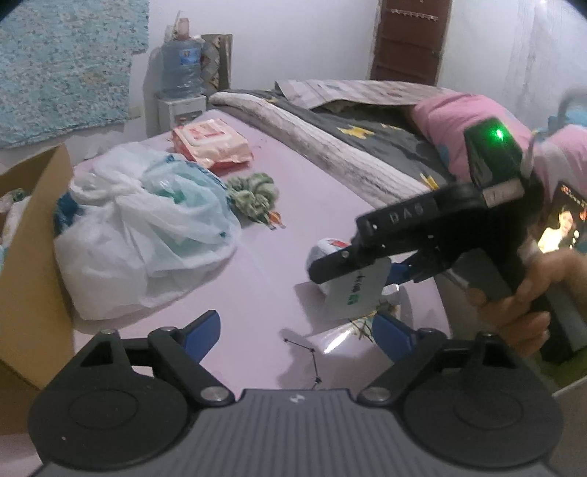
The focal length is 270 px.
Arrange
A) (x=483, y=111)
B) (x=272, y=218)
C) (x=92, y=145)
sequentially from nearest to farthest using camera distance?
(x=272, y=218) < (x=483, y=111) < (x=92, y=145)

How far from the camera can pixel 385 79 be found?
2328 mm

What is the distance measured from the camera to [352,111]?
69.6 cm

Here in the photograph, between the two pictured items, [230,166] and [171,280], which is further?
[230,166]

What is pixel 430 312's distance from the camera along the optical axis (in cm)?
30.9

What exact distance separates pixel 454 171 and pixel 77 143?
6.502ft

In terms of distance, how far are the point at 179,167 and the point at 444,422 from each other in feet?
1.06

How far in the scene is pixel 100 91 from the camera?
1.17m

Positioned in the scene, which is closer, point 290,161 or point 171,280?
point 171,280

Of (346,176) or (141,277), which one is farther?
(346,176)

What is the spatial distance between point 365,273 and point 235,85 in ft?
6.62

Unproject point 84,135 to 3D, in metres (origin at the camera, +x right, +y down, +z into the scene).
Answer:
(-1.369, -0.748, 1.269)

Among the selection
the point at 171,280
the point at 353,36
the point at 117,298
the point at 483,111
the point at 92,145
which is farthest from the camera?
the point at 353,36

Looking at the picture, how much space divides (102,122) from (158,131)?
0.43 metres

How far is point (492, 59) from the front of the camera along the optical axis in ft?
4.63

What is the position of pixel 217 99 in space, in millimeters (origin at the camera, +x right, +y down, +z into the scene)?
(-237, -458, 717)

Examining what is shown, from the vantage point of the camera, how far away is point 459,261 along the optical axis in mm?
184

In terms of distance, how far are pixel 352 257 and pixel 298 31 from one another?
234.1 centimetres

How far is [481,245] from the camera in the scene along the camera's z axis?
0.529 feet

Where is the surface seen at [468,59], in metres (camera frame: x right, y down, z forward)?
(1.505, -1.665, 1.594)

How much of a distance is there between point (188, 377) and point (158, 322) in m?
0.20

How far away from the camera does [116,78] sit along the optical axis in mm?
1198

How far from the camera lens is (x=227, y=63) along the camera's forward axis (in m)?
1.51
